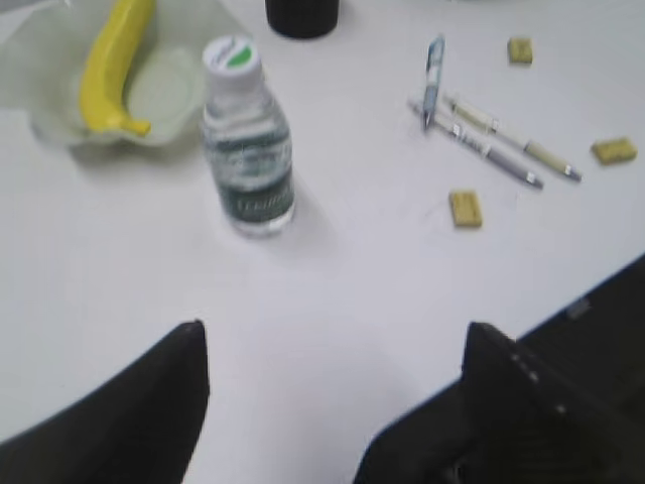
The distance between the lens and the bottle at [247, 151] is 30 cm.
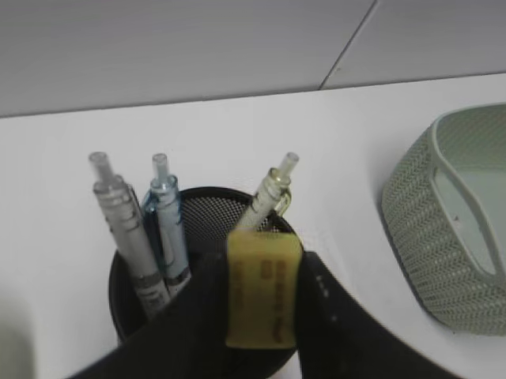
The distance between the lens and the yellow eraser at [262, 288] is 11 cm.
